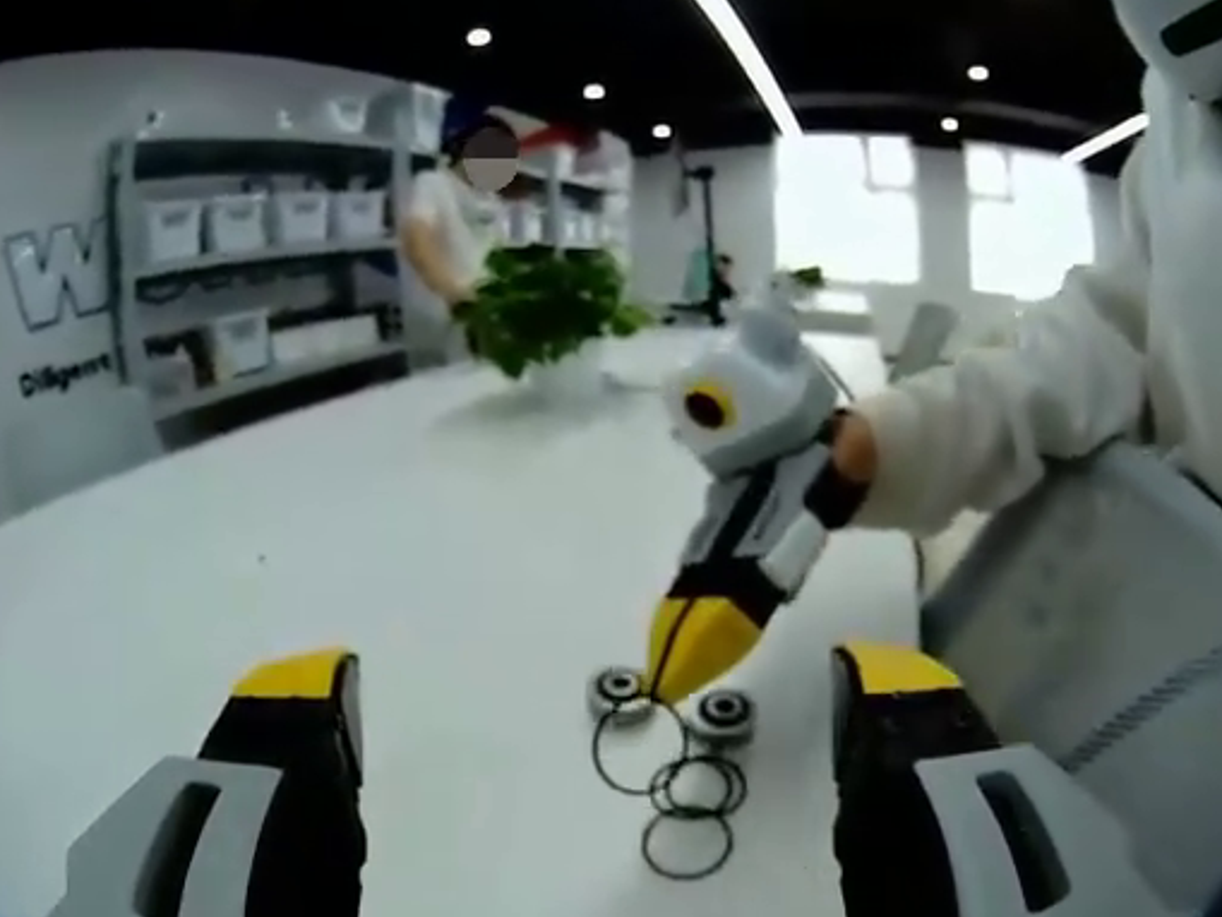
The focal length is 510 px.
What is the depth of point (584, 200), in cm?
425.4
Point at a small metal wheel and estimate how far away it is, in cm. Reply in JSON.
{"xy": [726, 711], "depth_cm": 25.6}
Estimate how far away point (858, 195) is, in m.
4.311
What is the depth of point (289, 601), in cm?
38.2
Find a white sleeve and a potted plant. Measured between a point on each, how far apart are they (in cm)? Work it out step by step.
White sleeve: at (966, 430), depth ≈ 24.4 cm
Potted plant: at (543, 303), depth ≈ 87.7 cm
Offset in the image plane ≈ 36.7 cm
Depth offset = 87.7 − 24.4 = 63.3 cm
Straight-line distance = √(offset in the image plane² + depth offset²) = √(36.7² + 63.3²) = 73.2 cm
